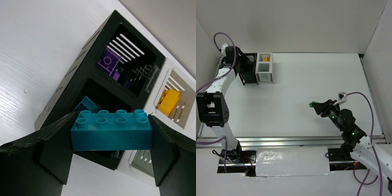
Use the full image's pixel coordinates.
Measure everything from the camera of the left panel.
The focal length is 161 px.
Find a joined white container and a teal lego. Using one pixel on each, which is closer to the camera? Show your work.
Joined white container: pixel (188, 106), depth ≈ 29.0 cm
Teal lego: pixel (111, 132), depth ≈ 12.2 cm
Compare the depths: 12.2 < 29.0
Answer: teal lego
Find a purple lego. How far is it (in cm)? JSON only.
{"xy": [109, 65], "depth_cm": 26.1}
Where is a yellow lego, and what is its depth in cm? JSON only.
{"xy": [168, 101], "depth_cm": 29.6}
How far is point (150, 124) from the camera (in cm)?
12.9
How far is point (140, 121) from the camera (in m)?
0.134
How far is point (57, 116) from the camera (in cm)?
17.5
